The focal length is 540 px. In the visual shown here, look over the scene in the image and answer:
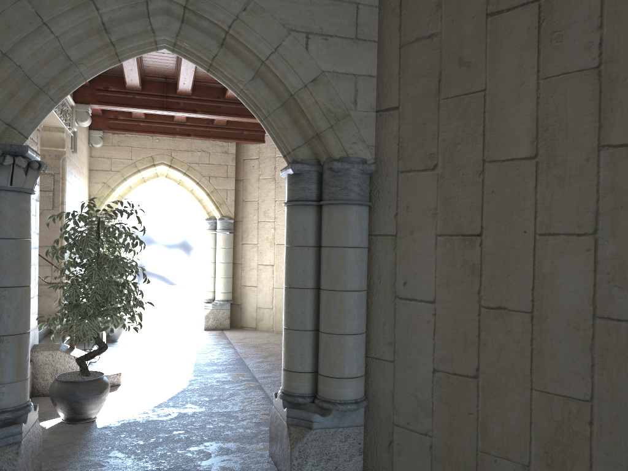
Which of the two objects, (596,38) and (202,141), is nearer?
(596,38)

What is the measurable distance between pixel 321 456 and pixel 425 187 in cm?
151

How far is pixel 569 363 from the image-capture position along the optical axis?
7.43ft

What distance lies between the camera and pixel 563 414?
228cm

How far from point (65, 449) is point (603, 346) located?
3.06 m

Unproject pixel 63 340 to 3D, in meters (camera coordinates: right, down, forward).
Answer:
(-1.74, 0.55, 3.76)

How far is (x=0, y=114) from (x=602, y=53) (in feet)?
8.78

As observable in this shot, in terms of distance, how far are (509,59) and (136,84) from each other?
16.4 feet

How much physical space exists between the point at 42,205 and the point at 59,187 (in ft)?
0.86

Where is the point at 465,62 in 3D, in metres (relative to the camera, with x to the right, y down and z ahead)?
(0.73, -0.95, 2.62)

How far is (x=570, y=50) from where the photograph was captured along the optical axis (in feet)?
7.44

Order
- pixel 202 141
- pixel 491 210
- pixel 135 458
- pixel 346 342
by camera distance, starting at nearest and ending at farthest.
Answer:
pixel 491 210, pixel 346 342, pixel 135 458, pixel 202 141

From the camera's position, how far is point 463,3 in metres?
2.63

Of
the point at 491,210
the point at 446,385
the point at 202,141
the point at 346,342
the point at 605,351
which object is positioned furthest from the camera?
the point at 202,141

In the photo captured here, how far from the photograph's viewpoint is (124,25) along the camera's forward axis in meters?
2.72

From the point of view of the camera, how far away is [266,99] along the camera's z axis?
2933 mm

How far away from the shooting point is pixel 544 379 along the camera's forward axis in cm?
234

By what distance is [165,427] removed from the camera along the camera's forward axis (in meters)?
3.83

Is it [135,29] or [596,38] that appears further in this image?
[135,29]

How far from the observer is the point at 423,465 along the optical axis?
2780 millimetres

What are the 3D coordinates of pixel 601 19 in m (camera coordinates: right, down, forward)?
(1.15, -0.97, 2.18)

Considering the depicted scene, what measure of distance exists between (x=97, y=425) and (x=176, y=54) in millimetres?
2572

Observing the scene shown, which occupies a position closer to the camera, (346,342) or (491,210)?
(491,210)
